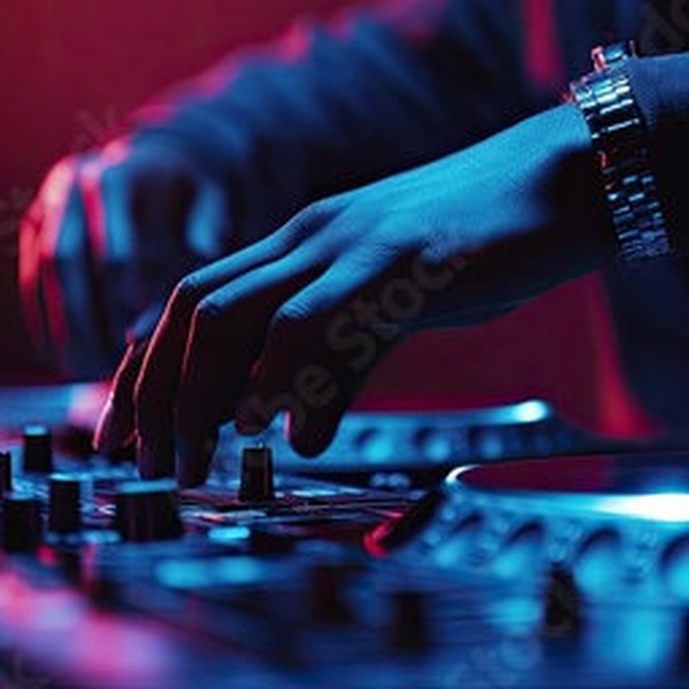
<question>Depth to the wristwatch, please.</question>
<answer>About 70.2cm from the camera.</answer>
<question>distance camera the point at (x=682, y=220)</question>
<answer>Estimated at 71.5cm.</answer>
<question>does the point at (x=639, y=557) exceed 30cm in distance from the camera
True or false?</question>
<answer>True.</answer>
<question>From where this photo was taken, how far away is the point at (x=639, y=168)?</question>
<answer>I'd estimate 70.2cm.</answer>
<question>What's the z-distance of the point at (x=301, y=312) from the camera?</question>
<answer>Estimated at 72.6cm.</answer>
